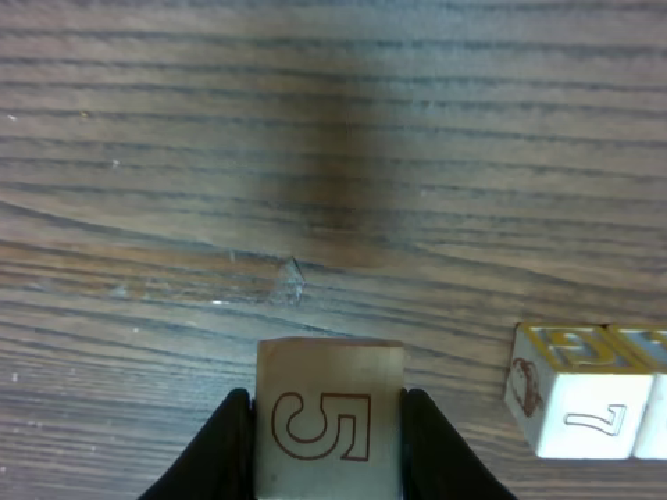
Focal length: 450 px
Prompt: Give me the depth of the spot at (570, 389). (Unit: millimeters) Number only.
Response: 127

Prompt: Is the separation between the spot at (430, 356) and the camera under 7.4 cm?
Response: nope

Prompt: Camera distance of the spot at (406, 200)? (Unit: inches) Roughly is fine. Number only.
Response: 6

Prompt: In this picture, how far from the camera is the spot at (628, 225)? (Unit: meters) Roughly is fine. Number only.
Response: 0.14

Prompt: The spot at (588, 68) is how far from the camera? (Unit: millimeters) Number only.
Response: 128

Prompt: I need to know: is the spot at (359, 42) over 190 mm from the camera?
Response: nope

